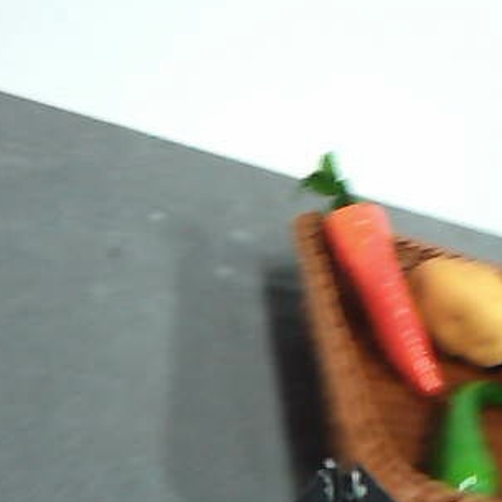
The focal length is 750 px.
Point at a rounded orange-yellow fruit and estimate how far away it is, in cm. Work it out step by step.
Position in the image: (471, 309)
Endpoints: (459, 258), (495, 365)
Size in the image = sqrt((495 - 459)^2 + (365 - 258)^2) = 113 px
True size ≈ 7.5 cm
Distance from the camera = focal length * true size / size in the image = 750 * 7.5 / 113 = 49.8 cm
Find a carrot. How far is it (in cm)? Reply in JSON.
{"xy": [382, 289], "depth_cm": 46.4}
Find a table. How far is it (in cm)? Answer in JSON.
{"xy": [18, 322], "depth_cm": 38.6}
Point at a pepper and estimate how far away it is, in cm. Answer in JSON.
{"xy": [464, 436], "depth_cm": 37.5}
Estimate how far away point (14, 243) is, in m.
0.45
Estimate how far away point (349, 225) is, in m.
0.48
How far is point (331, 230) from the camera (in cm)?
48.6
